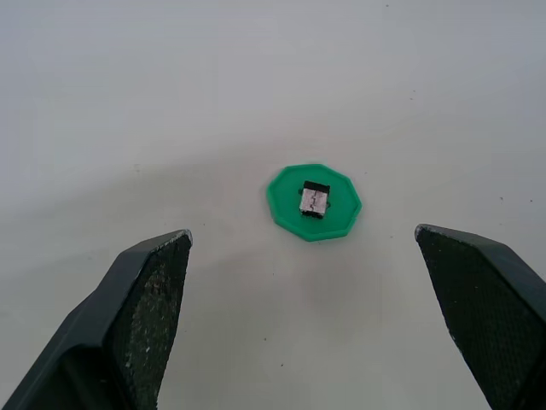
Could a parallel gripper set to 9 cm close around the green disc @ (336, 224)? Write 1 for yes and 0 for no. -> 1
